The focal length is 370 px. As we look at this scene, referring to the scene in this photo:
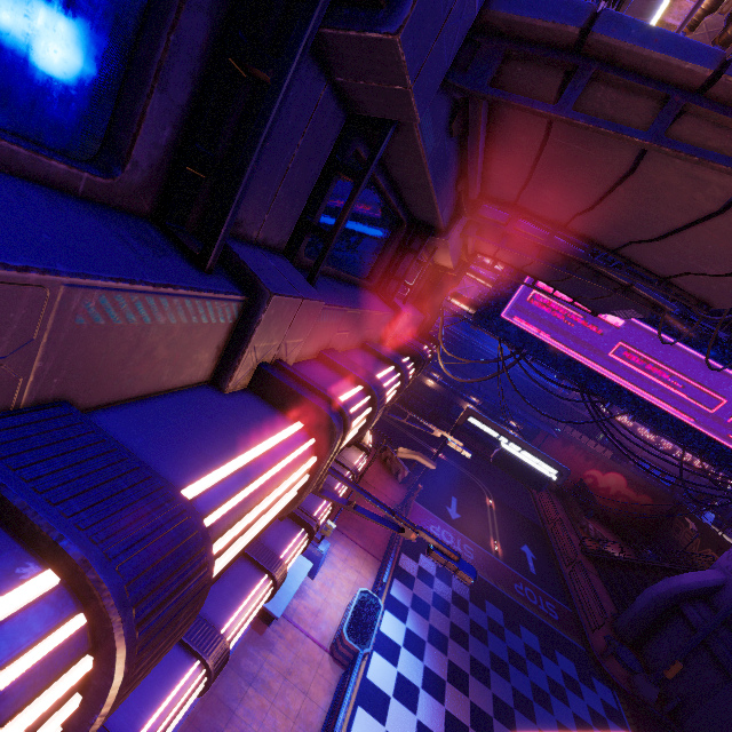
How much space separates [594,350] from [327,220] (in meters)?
15.8

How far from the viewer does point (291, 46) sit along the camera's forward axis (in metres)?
1.76

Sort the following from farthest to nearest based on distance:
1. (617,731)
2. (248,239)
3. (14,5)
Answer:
(617,731), (248,239), (14,5)

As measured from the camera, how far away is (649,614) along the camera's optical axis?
64.5 ft

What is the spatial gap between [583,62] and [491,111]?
120 cm

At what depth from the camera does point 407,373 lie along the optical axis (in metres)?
6.00

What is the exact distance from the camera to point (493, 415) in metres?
41.9

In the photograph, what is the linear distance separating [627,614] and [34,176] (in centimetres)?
2891

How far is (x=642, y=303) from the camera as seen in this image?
289 inches

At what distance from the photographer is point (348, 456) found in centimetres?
1255

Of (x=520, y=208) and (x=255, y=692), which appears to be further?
(x=255, y=692)

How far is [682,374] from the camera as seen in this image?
1502 centimetres

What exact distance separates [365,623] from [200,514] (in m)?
12.8

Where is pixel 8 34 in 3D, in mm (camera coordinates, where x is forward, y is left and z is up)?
(1322, 1291, 1196)

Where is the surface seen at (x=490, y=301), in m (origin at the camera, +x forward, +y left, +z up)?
(17.02, -5.77, 3.00)

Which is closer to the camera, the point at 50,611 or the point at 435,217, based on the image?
the point at 50,611

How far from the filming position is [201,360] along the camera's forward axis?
2.23 m

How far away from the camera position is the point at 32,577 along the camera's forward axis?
102cm

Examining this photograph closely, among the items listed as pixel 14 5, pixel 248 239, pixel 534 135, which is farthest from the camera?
pixel 534 135

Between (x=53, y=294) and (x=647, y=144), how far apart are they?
3.59 metres

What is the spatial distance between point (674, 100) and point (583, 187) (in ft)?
6.44

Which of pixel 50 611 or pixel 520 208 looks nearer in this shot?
pixel 50 611

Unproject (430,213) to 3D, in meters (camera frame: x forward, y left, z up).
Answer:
(5.61, -0.99, 2.34)
